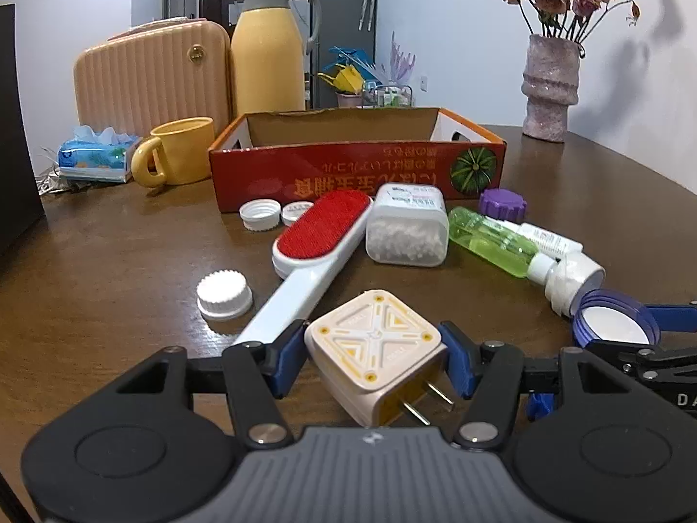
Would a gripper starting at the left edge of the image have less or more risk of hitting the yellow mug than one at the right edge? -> more
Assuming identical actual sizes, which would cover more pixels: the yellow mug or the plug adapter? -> the plug adapter
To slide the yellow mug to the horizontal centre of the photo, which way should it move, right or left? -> right
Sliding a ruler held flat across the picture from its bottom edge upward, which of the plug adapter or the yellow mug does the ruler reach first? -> the plug adapter
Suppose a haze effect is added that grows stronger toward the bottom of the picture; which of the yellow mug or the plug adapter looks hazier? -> the plug adapter
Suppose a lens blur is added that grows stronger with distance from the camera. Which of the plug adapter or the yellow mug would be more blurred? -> the yellow mug
